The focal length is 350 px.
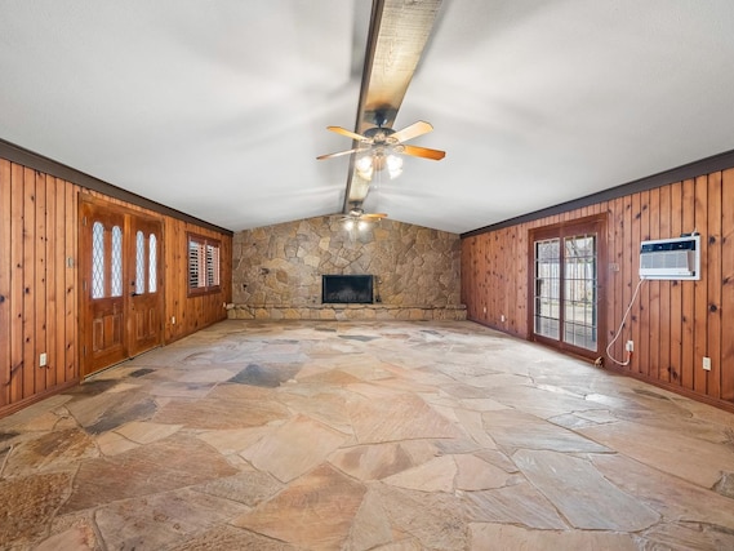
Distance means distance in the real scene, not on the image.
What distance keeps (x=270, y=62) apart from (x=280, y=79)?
0.21 m

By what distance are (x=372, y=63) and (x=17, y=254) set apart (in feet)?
11.0

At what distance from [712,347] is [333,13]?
13.8 feet

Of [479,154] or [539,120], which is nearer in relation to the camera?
[539,120]

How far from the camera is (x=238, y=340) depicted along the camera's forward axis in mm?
5807

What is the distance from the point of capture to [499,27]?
201 centimetres

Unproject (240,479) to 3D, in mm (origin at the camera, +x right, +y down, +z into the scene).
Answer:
(-740, 1183, 1972)

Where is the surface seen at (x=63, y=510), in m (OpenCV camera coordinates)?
(-1.52, 1.17, 1.65)

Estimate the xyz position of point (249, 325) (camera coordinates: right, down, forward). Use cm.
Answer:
(-258, 109, 740)

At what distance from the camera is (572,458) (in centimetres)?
229

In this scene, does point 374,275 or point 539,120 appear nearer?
point 539,120

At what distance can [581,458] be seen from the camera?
2.29 m

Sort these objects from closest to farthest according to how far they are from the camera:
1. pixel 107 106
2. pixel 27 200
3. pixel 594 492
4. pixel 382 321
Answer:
1. pixel 594 492
2. pixel 107 106
3. pixel 27 200
4. pixel 382 321

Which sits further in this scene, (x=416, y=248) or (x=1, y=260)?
(x=416, y=248)

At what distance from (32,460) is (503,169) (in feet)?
16.4

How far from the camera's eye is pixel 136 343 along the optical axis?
4.67 metres

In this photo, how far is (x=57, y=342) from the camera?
3305 millimetres

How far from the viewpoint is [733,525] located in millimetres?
1737

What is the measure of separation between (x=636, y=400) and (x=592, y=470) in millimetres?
1658

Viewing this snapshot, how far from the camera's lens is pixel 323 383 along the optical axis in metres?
3.65

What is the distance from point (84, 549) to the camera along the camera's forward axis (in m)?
1.44

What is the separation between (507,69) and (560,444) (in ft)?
8.49

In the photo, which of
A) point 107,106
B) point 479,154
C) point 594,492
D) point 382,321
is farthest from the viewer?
point 382,321
